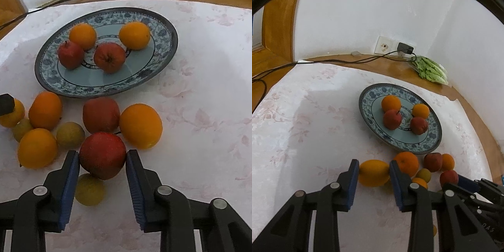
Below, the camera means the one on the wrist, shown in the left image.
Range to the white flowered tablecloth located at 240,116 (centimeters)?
around 13.3 centimeters
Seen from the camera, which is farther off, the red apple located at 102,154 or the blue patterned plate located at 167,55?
the blue patterned plate
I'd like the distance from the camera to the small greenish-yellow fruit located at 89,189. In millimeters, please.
around 118 millimeters
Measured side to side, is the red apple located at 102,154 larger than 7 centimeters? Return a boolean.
false
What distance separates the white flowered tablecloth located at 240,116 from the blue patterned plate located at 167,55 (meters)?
around 0.094 meters
